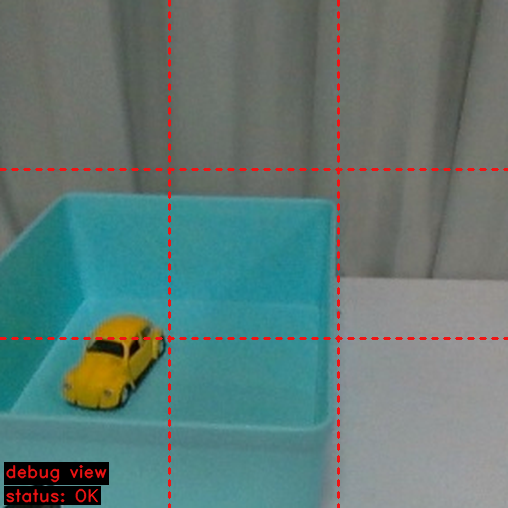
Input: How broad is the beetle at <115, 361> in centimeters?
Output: 4.5 centimetres.
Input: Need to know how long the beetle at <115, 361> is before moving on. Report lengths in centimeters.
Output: 8.4 centimetres.
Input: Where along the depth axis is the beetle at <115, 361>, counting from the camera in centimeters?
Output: 51.2 centimetres.
